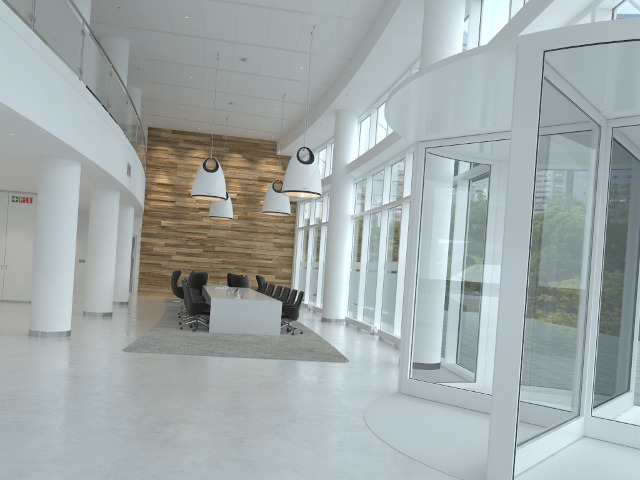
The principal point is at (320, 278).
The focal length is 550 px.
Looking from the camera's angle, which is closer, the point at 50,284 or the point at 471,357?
the point at 471,357

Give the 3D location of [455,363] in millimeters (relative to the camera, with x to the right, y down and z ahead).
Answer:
(1572, 988, 6441)

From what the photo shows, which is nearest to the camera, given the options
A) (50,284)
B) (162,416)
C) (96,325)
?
(162,416)

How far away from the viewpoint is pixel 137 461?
3.98 meters

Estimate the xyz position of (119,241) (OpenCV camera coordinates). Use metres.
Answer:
(-6.14, -1.13, 16.95)

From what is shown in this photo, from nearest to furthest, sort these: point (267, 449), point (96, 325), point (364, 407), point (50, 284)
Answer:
point (267, 449) → point (364, 407) → point (50, 284) → point (96, 325)

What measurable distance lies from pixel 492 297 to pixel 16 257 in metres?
14.0

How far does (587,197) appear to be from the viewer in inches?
142

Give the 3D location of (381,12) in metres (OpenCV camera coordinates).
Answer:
(1.22, -5.26, 10.97)

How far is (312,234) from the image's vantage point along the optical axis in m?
21.5

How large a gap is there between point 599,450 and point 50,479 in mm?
3534

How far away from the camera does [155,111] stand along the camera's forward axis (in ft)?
64.4

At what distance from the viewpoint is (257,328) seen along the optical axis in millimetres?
11775

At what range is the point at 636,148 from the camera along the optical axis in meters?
3.51

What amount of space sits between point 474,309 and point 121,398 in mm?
3949

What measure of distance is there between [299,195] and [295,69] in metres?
4.38

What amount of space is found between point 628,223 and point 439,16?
650cm

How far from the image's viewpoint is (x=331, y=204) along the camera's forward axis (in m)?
16.1

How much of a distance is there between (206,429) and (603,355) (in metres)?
3.20

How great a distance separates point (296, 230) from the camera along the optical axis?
23004 mm

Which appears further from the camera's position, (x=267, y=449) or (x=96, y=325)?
(x=96, y=325)

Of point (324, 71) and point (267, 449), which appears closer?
point (267, 449)

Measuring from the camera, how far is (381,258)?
13.9 meters
